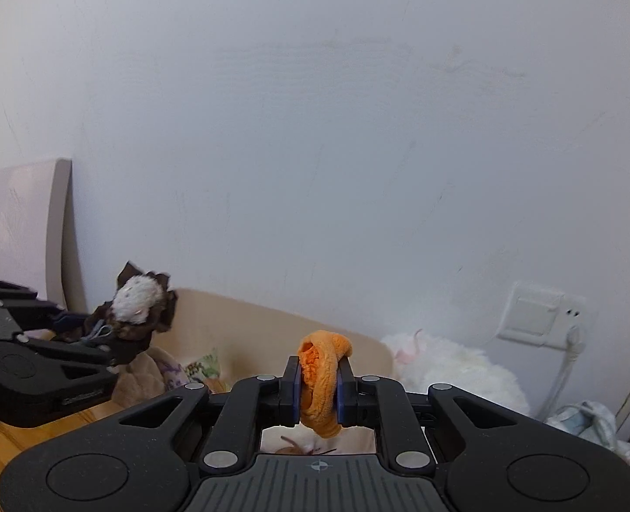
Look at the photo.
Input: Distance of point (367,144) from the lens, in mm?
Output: It's about 390 mm away.
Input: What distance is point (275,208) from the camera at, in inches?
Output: About 17.3 in from the camera.
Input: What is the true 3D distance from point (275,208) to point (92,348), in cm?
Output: Just about 32.2 cm.
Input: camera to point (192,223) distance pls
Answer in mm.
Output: Somewhere near 472 mm.
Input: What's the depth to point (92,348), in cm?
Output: The depth is 14.6 cm.
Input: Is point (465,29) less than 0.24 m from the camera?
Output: No
